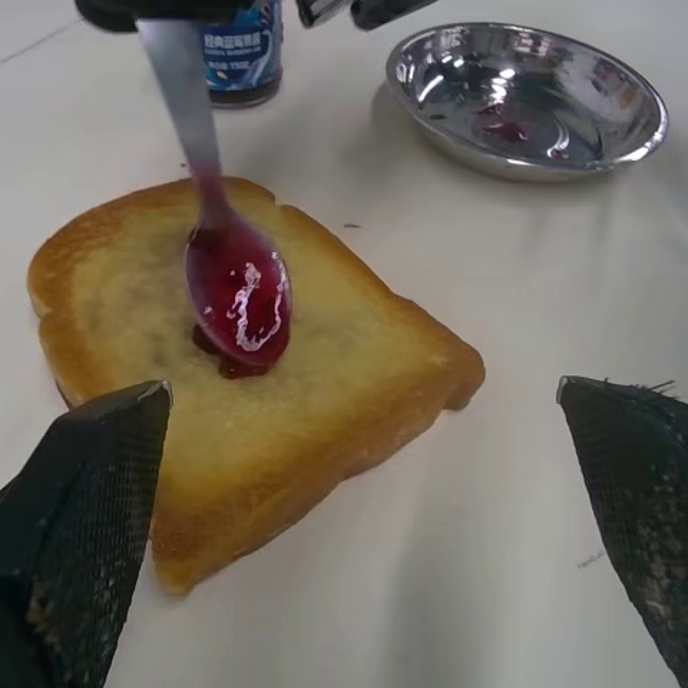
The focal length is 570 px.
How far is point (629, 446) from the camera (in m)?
0.080
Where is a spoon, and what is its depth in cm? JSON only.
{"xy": [217, 231], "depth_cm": 15.4}
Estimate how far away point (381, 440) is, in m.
0.167
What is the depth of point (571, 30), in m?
0.379
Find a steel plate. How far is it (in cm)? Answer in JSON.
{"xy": [529, 101], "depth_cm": 31.1}
